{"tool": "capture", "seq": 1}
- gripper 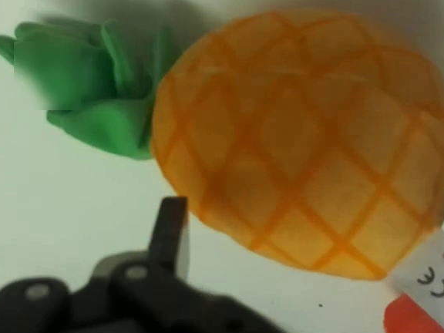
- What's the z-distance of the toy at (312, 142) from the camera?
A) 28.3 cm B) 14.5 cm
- B
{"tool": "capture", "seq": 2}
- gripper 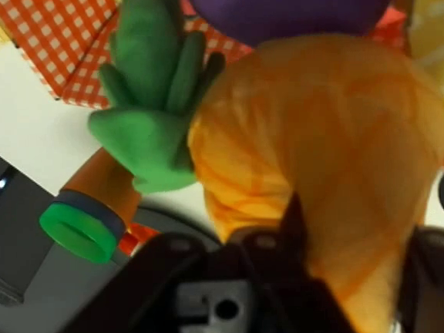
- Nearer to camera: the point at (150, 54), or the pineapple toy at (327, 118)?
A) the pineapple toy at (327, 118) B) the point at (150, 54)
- A
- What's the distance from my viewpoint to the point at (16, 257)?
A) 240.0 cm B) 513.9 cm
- A
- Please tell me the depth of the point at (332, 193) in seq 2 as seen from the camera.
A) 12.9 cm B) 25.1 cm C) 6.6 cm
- A
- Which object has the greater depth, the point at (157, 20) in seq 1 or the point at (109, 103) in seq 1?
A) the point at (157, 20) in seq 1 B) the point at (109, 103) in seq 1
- A
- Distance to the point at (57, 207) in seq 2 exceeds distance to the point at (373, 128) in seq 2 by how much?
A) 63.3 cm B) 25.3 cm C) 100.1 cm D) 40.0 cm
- D
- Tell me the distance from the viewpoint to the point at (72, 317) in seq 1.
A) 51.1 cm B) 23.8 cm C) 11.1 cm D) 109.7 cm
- C
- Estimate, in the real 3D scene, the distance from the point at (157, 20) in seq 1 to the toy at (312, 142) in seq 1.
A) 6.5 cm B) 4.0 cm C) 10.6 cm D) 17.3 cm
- C
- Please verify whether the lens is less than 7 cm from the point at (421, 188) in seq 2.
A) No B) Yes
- A
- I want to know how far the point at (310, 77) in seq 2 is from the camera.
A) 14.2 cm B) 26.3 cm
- A
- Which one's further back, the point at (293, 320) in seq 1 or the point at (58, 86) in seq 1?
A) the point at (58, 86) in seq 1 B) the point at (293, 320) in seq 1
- B
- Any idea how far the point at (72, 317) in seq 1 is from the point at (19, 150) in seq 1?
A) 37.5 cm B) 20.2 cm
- B
